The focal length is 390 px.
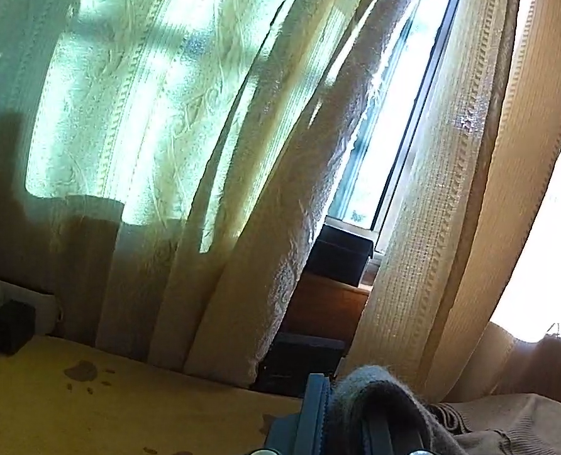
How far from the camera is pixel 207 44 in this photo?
38.2 centimetres

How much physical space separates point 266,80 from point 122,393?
0.347 metres

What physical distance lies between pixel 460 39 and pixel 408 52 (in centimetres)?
18.0

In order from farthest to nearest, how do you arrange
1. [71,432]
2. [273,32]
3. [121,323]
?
[121,323]
[273,32]
[71,432]

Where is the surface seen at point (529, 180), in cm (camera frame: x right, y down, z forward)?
(27.2, -6.1, 36.6)

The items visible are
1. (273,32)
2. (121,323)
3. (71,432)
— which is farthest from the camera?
(121,323)

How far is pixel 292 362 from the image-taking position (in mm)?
466

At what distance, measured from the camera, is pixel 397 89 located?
0.547m

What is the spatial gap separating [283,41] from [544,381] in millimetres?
695

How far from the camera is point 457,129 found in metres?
0.354

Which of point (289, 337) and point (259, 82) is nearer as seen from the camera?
point (259, 82)

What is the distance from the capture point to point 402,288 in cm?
38.9

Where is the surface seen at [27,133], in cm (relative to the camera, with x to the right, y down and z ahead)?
(-30.1, -12.0, 37.9)

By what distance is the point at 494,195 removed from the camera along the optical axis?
0.374 m

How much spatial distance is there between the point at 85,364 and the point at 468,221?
447 millimetres

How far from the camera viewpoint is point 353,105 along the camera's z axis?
34.0 centimetres

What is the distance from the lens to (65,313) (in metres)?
0.433

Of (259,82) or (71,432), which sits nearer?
(71,432)

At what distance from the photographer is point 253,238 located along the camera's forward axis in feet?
1.254

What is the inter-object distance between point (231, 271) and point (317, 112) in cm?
18.3

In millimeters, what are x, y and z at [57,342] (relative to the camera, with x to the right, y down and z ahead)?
(-281, 128, 408)

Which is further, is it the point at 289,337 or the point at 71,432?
the point at 289,337

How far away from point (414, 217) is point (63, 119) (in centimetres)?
39.2
